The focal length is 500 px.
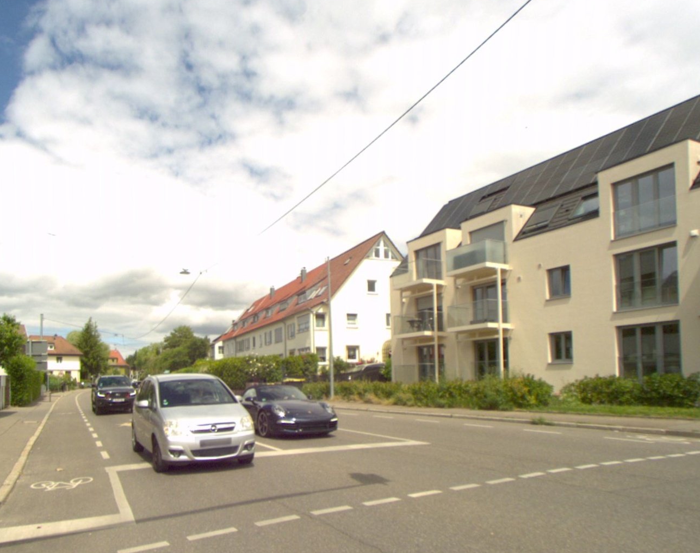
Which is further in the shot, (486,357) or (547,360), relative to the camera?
(486,357)

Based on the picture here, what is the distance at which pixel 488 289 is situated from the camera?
26303 millimetres

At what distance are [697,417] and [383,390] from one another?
12.5 metres

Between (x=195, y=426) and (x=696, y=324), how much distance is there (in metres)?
18.3

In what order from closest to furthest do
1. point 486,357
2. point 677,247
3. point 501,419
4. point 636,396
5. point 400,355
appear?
1. point 501,419
2. point 636,396
3. point 677,247
4. point 486,357
5. point 400,355

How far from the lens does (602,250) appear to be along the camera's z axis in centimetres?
2205

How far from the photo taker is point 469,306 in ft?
87.7

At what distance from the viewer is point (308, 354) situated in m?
40.9

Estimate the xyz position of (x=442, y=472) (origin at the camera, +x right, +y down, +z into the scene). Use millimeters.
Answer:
(1437, 3098, 7804)

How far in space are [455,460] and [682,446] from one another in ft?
18.7

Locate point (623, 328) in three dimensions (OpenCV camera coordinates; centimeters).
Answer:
(1009, 222, 2112)

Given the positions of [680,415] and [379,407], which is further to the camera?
[379,407]

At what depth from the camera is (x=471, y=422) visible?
1682 cm

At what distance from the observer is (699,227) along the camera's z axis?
19695mm

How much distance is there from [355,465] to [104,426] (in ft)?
37.0

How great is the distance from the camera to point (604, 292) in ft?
71.3

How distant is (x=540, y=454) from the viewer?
9.94m

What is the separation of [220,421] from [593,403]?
16.7 m

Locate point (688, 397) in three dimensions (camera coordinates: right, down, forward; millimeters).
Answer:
(10268, 3944, 17247)

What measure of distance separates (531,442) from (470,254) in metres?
14.1

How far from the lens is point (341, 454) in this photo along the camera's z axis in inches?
374

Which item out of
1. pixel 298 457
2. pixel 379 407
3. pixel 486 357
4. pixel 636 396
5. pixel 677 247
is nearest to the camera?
pixel 298 457

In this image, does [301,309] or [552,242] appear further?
[301,309]
